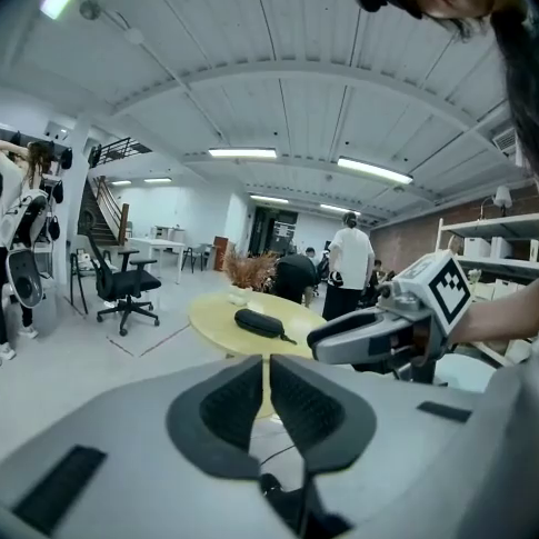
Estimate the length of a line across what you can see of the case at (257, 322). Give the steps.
Physical span: about 16.5 cm
Edge pixels: (234, 315), (284, 332)
Span in the image = sqrt((284 - 234)^2 + (332 - 315)^2) = 53 px
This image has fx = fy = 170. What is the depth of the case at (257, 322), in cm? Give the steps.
Depth = focal length * physical span / span in the image = 170 * 16.5 / 53 = 52.9 cm
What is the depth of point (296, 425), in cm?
7.1
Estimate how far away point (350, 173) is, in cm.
271.6
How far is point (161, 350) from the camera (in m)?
1.190
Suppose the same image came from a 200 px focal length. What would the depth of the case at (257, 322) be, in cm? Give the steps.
Depth = focal length * physical span / span in the image = 200 * 16.5 / 53 = 62.3 cm
